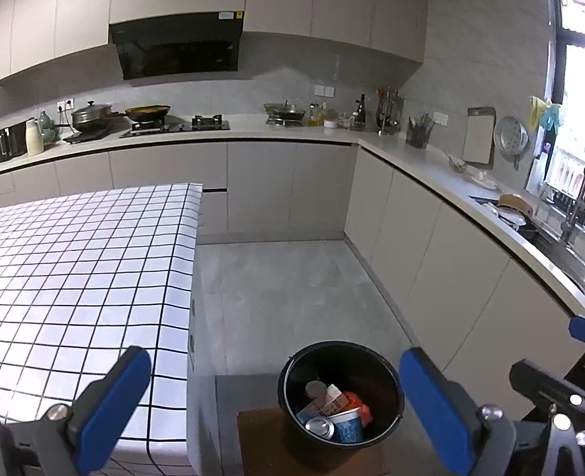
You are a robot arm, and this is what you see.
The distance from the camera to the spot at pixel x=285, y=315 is 144.8 cm.
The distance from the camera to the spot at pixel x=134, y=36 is 131.3 cm.
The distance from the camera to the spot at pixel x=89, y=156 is 141.1 cm.
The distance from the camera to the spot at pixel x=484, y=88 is 121.2 cm.
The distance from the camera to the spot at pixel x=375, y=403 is 50.7 cm.
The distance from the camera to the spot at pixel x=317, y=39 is 155.9 cm.
